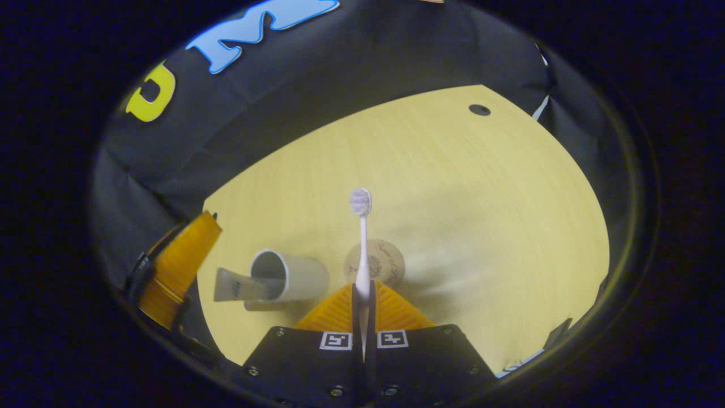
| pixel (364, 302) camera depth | 12.1 cm |
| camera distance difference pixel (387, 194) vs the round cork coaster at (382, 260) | 4.4 cm |
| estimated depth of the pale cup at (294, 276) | 21.0 cm |
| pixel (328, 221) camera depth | 34.3 cm |
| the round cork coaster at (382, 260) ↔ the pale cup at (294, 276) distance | 13.1 cm |
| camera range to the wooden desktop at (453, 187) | 27.1 cm |
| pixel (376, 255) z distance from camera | 28.0 cm |
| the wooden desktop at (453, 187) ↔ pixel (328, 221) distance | 23.0 cm |
